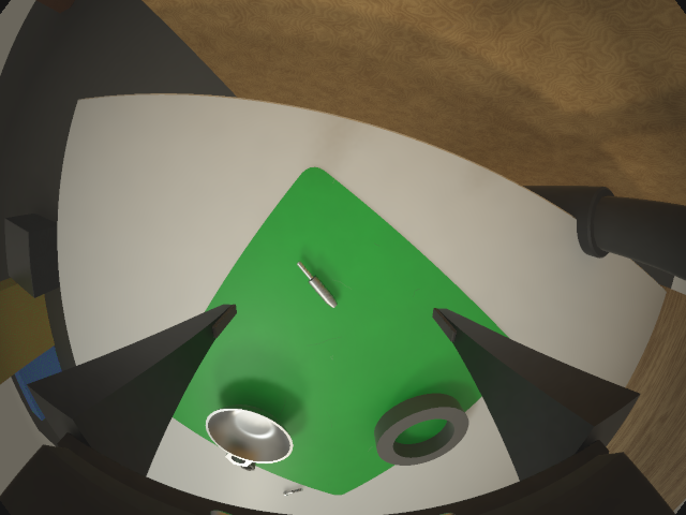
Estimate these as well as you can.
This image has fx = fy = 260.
How far away does the bowl at (249, 433) sit from the point where this was shot?

Close to 10.0 inches.

Say how much deeper point (405, 121) sits than the plug at (318, 287).

14.9 inches behind.

Distance from camera to point (270, 147): does it exceed 20 inches? Write 1 for yes and 0 for no.

0

does point (450, 442) exceed 20 inches in distance from the camera
Write 1 for yes and 0 for no.

0

Straight-line distance, the bowl at (249, 433) to point (462, 311)?

Around 11.1 inches.

How far is the plug at (318, 287) to point (270, 147)?

Around 4.8 inches, point to point.

Point (397, 78) — depth?

The camera is 15.2 inches from point (397, 78).

In the actual world, point (405, 121) is how far from point (401, 31)?

My estimate is 14.1 inches.

